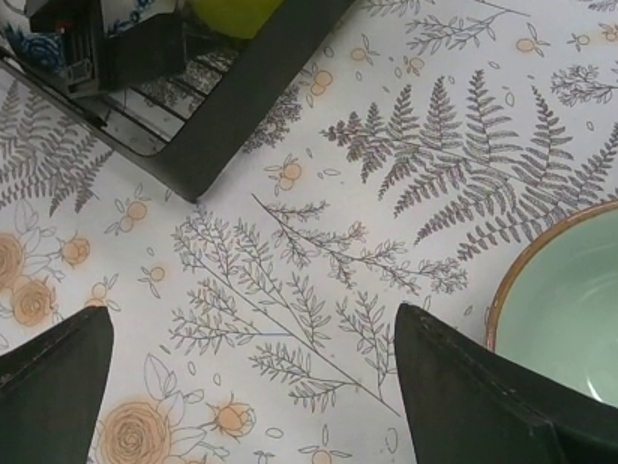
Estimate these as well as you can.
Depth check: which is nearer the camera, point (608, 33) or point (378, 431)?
point (378, 431)
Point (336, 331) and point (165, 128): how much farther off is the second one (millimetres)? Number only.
65
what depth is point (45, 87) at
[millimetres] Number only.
308
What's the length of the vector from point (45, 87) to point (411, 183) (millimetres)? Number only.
201
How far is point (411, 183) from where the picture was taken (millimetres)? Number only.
307
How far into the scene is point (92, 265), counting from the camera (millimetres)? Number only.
332
